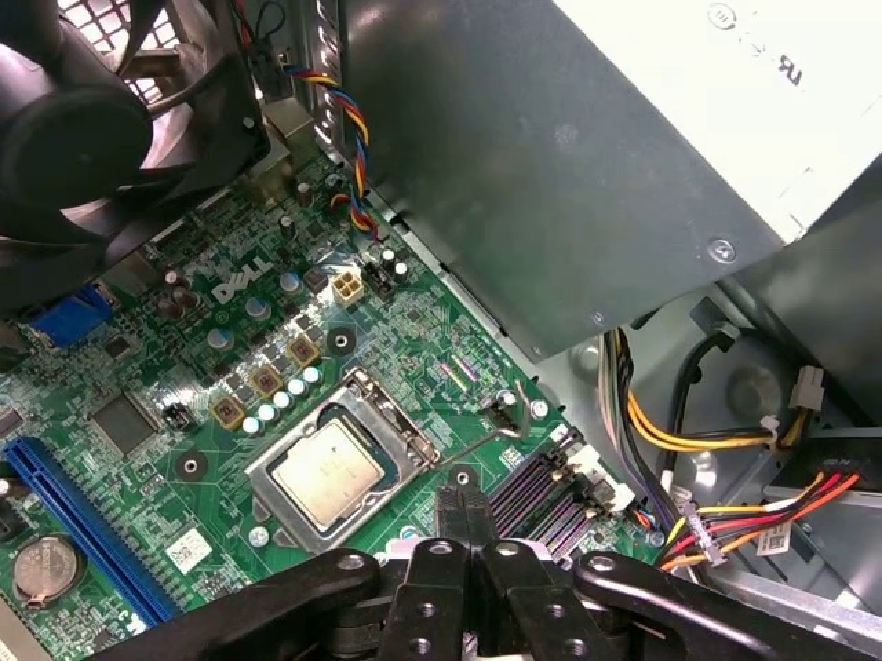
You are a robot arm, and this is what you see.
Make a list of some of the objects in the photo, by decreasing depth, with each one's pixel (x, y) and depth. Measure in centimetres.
1. white cable connector: [808, 393], 24.8 cm
2. multicolored wire bundle: [642, 517], 22.1 cm
3. green motherboard: [254, 313], 21.6 cm
4. blue expansion slot: [75, 317], 20.0 cm
5. multicolored wire bundle: [732, 528], 19.4 cm
6. blue expansion slot: [28, 456], 19.2 cm
7. black cooling fan: [102, 152], 13.2 cm

